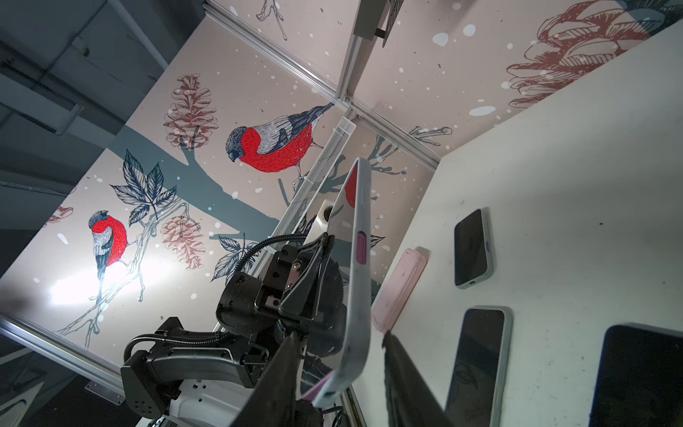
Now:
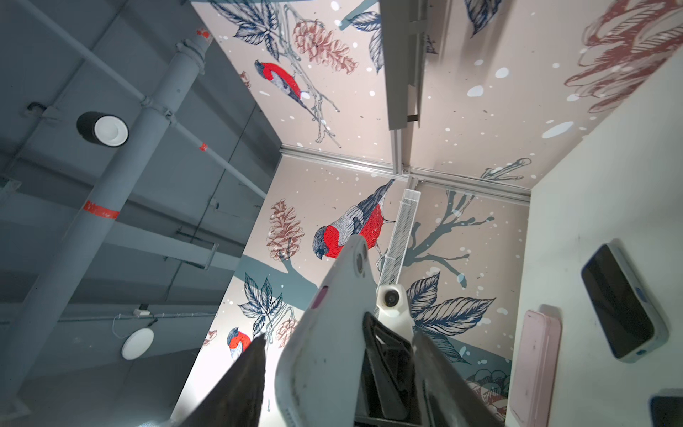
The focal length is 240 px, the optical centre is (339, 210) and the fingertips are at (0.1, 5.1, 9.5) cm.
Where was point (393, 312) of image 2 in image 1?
[325, 226]
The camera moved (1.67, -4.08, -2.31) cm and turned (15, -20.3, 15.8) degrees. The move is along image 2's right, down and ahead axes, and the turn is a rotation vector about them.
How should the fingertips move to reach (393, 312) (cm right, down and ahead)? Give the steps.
Same point in image 1: (325, 226)
Lens distortion: small, but non-square pixels can throw off triangulation
Depth: about 29.8 cm
Right of the camera: about 6.7 cm
Down from the camera: about 11.7 cm
Offset = (right, down, depth) - fingertips = (6.7, 11.7, 29.8) - (0.1, 5.1, 9.5) = (6.6, 6.6, 20.3) cm
Would closing now pinch that exact spot? no
